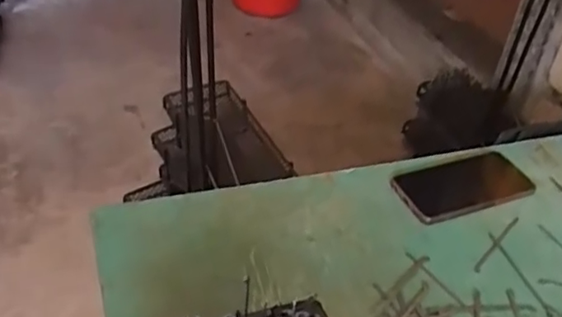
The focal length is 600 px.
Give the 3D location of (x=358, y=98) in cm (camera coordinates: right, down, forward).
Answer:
(25.3, -19.4, 193.7)

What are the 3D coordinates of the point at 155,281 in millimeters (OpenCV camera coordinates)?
(-114, 112, 541)

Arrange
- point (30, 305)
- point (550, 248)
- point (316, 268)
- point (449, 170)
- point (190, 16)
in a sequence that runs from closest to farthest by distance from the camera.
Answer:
point (316, 268) → point (550, 248) → point (449, 170) → point (190, 16) → point (30, 305)

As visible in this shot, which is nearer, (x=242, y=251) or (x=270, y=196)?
(x=242, y=251)

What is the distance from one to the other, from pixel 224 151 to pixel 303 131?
920 millimetres

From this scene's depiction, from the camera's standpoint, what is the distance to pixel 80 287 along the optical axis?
50.03 inches

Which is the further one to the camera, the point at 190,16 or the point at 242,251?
the point at 190,16

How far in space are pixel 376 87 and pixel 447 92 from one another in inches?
11.80

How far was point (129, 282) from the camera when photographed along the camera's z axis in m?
0.547

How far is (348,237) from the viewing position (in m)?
0.623

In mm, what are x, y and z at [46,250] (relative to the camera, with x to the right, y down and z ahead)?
(-527, 207, 1340)

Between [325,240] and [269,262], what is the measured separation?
7.0 centimetres

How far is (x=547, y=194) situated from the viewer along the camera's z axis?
716 mm

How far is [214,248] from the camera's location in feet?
1.917

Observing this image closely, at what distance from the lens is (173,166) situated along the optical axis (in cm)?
130.2

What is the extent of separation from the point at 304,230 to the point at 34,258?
91.9 centimetres

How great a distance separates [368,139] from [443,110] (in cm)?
28.1

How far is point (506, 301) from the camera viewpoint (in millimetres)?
579

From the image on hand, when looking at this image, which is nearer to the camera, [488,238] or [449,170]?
[488,238]

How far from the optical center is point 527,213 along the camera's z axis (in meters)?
0.681

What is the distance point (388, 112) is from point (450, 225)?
1275 millimetres

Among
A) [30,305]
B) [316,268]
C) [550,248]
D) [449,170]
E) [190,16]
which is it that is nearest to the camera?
[316,268]

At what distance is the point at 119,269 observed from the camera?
567 millimetres
